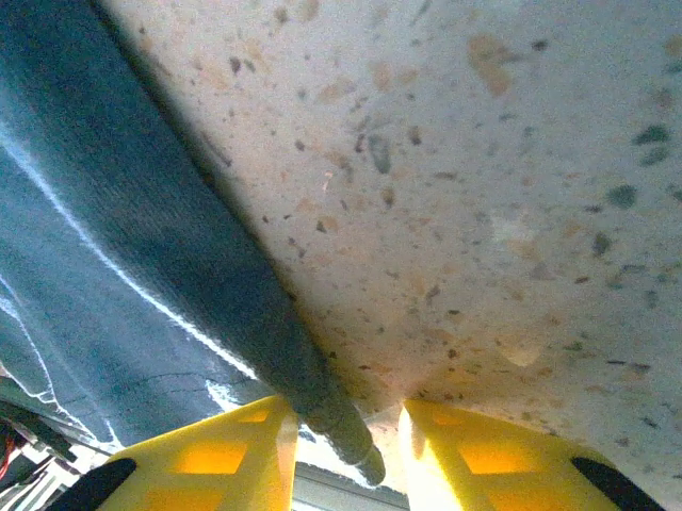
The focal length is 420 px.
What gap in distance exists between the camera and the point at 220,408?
4.44 inches

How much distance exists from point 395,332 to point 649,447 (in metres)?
0.04

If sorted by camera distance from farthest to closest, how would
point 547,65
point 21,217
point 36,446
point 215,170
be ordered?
1. point 36,446
2. point 21,217
3. point 215,170
4. point 547,65

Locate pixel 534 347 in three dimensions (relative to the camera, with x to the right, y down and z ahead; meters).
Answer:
(0.029, 0.013, 0.062)

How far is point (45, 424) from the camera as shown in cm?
35.1

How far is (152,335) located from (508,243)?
0.307ft

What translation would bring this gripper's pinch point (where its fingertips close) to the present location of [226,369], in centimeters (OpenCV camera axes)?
(-2.9, -0.8, 0.7)

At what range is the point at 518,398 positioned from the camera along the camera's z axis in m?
0.07

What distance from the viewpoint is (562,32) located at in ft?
0.12

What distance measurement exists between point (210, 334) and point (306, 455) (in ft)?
0.28

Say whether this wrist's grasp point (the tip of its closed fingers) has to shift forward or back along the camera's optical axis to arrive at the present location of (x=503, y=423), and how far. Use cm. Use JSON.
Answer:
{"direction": "back", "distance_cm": 2.0}

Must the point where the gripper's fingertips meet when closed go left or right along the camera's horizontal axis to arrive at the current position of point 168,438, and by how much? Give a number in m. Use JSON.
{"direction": "left", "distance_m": 0.031}

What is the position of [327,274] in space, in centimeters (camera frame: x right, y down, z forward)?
(-0.3, 0.2, 7.1)

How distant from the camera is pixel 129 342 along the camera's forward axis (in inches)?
4.53

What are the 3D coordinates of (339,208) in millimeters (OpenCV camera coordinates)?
(0, -7, 61)

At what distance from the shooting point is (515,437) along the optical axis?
6.9cm

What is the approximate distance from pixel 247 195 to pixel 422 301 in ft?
0.11

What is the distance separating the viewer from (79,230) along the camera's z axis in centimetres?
6.5

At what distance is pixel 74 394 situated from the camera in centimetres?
13.9

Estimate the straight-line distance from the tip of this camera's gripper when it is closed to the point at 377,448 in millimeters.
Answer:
22

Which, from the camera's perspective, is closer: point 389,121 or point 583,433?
point 389,121

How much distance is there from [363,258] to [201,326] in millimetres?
31

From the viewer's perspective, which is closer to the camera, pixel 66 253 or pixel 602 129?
pixel 602 129

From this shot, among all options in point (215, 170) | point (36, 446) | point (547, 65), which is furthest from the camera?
point (36, 446)

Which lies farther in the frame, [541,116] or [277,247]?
[277,247]

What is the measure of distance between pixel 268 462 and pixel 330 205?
4.1 cm

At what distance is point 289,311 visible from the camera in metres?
0.08
